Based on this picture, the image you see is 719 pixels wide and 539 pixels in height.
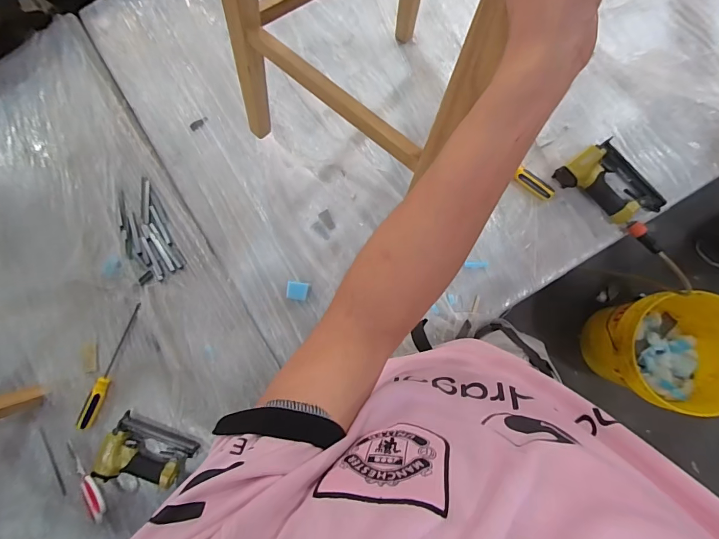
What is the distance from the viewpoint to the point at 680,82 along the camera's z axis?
2.755ft

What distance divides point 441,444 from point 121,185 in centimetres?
96.6

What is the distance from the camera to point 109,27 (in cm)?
100.2

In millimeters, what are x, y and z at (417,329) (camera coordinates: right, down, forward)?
(90, 92, 602)

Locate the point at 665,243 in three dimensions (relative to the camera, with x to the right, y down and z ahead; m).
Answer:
(1.081, -0.093, 1.390)

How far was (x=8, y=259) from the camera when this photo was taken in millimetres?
930

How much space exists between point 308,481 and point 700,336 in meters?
1.38

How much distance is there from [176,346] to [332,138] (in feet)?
1.91

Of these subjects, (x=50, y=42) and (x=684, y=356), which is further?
(x=684, y=356)

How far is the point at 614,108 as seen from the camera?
860 millimetres

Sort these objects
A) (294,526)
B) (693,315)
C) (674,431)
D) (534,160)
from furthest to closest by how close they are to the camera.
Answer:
(674,431) > (693,315) > (534,160) > (294,526)

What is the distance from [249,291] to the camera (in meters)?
0.87

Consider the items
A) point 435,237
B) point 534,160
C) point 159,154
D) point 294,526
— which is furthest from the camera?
point 159,154

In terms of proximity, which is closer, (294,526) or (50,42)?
(294,526)

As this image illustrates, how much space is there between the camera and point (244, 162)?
0.91 metres

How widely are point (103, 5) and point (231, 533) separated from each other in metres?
1.30

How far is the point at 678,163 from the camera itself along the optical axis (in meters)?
0.83

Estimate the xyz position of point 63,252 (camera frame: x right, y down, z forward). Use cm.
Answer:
(-68.0, -3.8, 90.1)

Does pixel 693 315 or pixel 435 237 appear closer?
pixel 435 237

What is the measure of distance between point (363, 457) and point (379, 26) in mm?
975

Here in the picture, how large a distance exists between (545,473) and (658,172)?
879mm

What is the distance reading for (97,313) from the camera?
880 millimetres

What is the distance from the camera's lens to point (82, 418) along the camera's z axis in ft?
2.76
